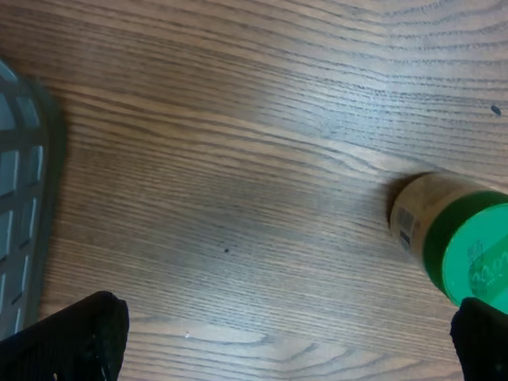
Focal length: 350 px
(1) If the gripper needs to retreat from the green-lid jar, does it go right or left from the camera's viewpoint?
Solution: left
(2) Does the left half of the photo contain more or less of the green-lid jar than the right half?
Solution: less
